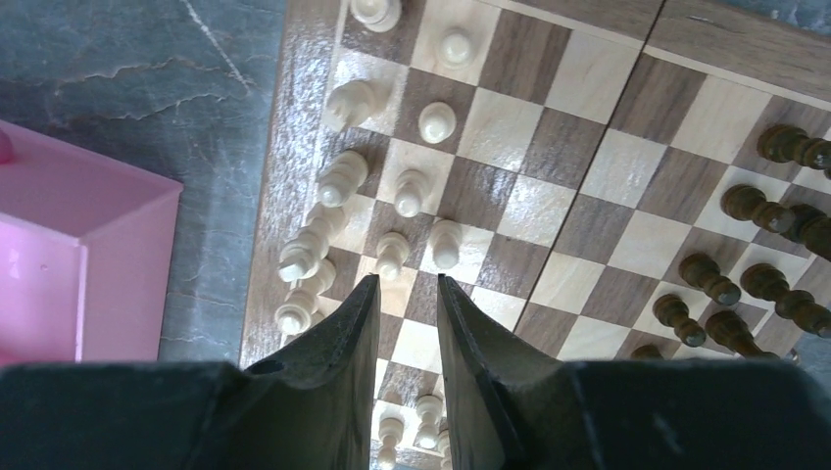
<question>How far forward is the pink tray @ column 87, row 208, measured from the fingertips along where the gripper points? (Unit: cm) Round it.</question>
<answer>Roughly 4cm</answer>
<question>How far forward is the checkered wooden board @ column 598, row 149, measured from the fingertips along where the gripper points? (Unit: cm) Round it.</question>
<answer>Roughly 7cm</answer>
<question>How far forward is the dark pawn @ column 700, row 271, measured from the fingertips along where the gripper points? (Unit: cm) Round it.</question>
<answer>Roughly 3cm</answer>
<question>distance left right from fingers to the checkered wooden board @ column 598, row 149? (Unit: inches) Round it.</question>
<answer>3in right</answer>
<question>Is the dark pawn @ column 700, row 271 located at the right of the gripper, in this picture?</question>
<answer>Yes</answer>
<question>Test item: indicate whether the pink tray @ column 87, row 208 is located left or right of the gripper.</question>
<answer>Left</answer>
